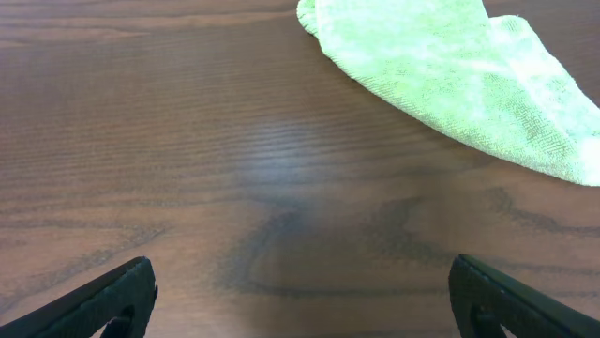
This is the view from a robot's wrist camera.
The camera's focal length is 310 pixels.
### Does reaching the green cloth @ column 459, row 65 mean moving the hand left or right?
right

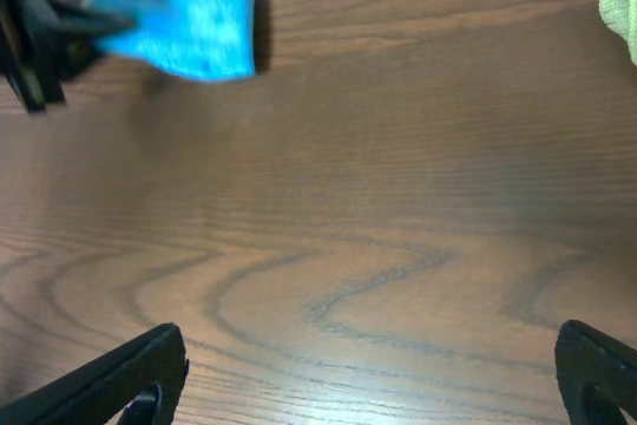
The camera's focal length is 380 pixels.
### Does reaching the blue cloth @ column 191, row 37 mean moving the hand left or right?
left

